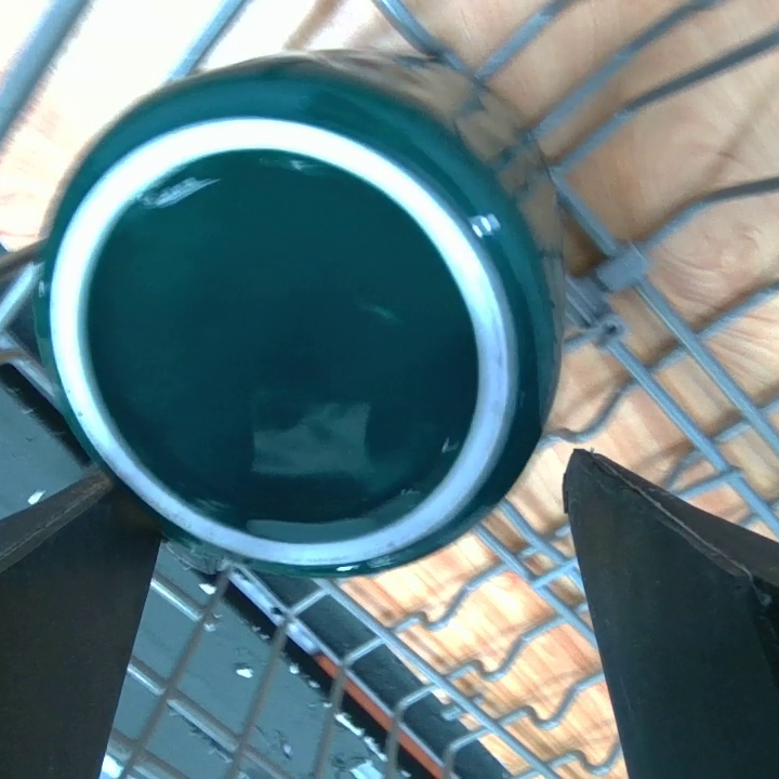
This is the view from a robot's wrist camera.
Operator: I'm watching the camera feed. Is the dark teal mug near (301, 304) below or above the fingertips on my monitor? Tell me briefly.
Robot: The dark teal mug near (301, 304) appears above the fingertips in the camera image.
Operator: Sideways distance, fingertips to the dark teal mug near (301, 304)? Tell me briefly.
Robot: For the dark teal mug near (301, 304): 0.9 centimeters left.
